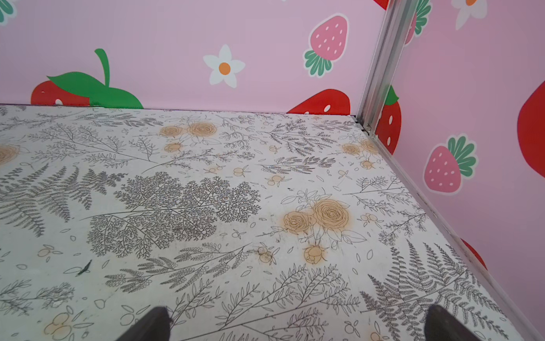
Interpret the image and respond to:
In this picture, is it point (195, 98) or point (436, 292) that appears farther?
point (195, 98)

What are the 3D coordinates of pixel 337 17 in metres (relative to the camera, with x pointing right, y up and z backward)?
(0.109, 0.235, -0.423)

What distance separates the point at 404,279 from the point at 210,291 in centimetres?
16.9

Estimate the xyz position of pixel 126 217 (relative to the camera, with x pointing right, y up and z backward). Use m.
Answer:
(-0.134, -0.041, -0.260)

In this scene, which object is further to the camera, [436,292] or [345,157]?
[345,157]

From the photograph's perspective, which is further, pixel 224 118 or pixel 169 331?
pixel 224 118

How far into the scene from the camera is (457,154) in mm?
324

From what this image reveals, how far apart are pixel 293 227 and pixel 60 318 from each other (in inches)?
7.21

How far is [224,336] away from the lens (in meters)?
0.186

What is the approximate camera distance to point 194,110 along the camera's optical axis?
0.476 metres

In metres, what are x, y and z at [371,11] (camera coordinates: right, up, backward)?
(0.166, 0.247, -0.425)

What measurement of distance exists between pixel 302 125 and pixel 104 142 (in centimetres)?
27.1

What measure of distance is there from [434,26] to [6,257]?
0.527 meters

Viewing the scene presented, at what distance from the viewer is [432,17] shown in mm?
364

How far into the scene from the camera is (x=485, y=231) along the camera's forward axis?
0.285 m

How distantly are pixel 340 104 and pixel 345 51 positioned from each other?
93 mm

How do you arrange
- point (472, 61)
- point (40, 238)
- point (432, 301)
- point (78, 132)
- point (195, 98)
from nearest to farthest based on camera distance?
1. point (432, 301)
2. point (40, 238)
3. point (472, 61)
4. point (78, 132)
5. point (195, 98)

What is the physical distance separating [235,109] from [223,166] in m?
0.181

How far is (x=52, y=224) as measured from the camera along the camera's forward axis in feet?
0.818

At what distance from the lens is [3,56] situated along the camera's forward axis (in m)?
0.397

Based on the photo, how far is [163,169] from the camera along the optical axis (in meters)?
0.316

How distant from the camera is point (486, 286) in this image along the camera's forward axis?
230 mm

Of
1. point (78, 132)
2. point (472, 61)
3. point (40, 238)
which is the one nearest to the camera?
point (40, 238)
